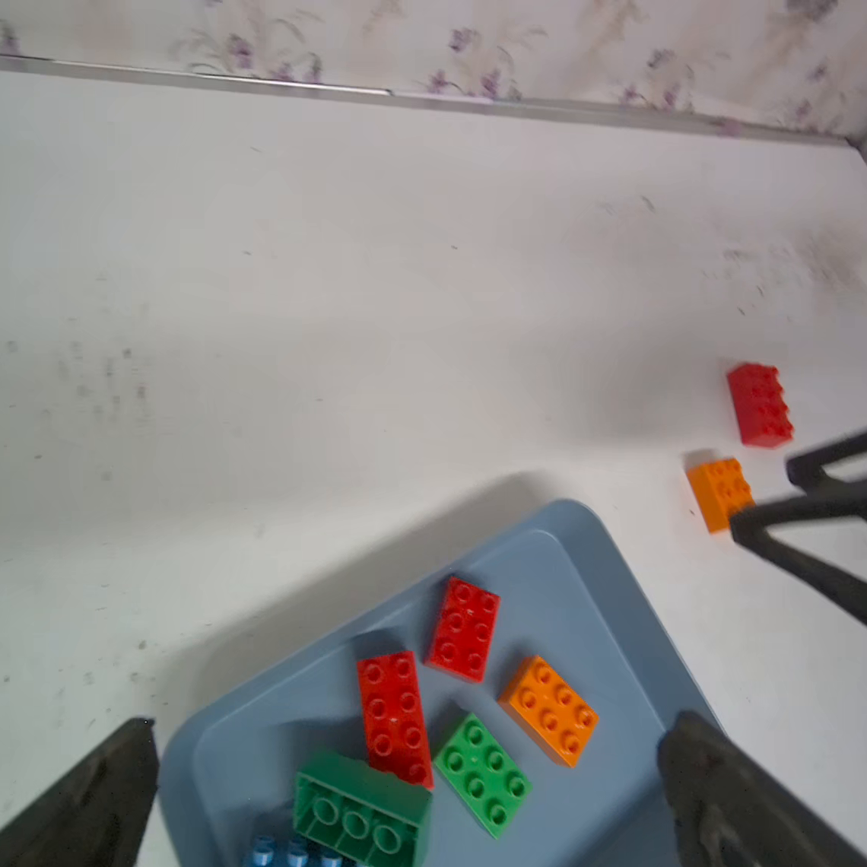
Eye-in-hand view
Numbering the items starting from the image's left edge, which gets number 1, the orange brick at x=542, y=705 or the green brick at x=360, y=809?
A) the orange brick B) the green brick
B)

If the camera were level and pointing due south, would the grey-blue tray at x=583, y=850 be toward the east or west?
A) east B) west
B)

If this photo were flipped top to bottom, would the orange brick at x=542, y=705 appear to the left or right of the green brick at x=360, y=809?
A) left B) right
B)

